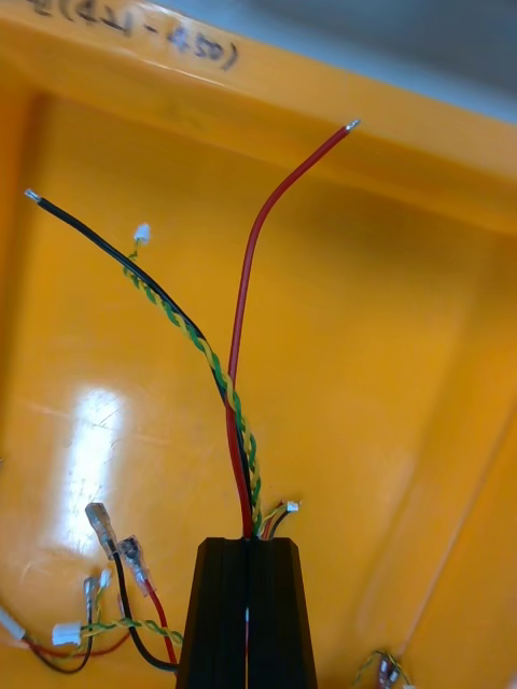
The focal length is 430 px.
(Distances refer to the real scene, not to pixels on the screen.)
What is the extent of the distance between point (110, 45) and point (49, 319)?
0.414 feet

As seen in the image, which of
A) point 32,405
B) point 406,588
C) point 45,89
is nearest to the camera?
point 45,89

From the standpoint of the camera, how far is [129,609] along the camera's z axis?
0.800 feet

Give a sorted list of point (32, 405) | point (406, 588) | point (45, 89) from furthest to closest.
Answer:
point (406, 588) → point (32, 405) → point (45, 89)

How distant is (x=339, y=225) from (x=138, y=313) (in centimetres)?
10.5

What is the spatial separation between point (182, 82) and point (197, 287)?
92mm

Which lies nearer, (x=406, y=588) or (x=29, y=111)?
(x=29, y=111)

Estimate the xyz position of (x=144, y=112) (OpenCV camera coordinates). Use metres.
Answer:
(-0.044, -0.099, 0.179)

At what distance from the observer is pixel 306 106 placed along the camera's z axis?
5.07 inches

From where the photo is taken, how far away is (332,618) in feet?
0.812

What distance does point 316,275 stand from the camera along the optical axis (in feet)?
0.666

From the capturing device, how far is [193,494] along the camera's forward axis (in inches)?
9.00

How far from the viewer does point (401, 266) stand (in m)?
0.202

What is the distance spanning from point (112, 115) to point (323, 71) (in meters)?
0.104

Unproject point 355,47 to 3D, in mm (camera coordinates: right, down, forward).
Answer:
(46, -129, 182)

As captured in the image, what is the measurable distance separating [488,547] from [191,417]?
0.168 m

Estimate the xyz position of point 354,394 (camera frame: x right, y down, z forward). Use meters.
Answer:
(0.054, 0.026, 0.216)

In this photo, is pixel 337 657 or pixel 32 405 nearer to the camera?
pixel 32 405

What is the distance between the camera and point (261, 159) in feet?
0.627

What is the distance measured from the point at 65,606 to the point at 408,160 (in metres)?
0.288

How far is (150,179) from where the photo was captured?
19.3 centimetres

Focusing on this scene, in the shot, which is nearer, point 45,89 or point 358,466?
point 45,89

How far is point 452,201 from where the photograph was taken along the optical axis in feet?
0.614
